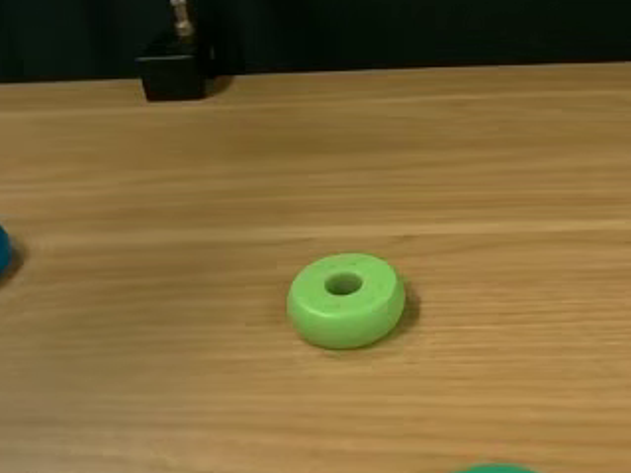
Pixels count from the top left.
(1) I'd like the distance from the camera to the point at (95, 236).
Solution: ~453 mm
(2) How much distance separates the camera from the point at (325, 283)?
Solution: ~353 mm
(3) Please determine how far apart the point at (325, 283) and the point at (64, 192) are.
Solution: ~222 mm
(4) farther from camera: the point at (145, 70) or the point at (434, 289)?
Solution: The point at (145, 70)
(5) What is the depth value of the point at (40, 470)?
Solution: ~311 mm
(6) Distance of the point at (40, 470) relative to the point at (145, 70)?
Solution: ~361 mm
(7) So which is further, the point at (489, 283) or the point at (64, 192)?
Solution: The point at (64, 192)
